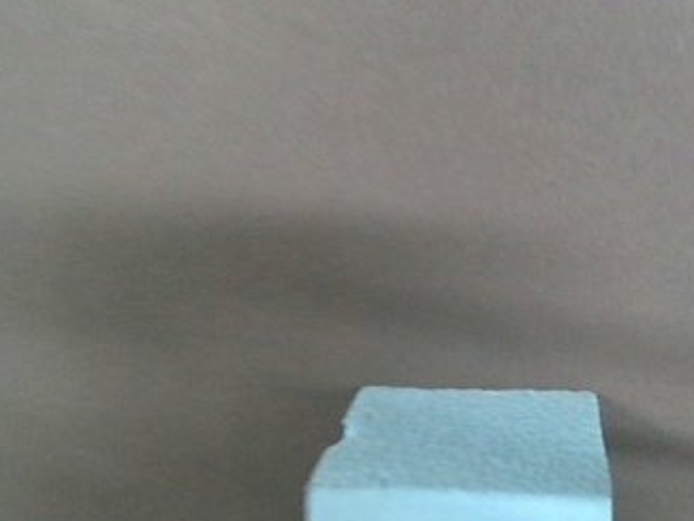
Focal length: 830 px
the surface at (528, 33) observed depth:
0.191 metres
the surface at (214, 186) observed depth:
0.212 metres
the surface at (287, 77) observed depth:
0.204 metres
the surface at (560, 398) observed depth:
0.199 metres
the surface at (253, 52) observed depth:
0.204 metres
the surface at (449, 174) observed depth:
0.200 metres
